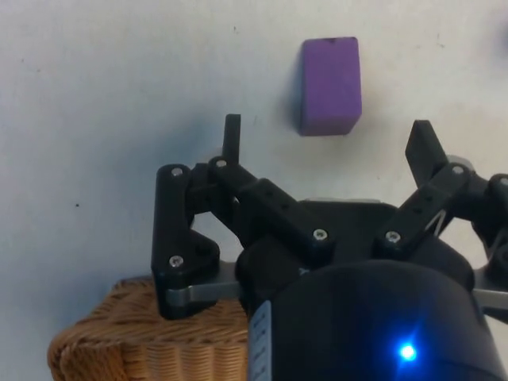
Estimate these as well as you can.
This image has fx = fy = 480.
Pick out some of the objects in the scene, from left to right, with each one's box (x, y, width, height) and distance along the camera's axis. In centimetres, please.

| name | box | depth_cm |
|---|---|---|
| brown wicker basket | [48, 279, 199, 102] | 29.5 |
| purple block | [300, 37, 62, 99] | 24.4 |

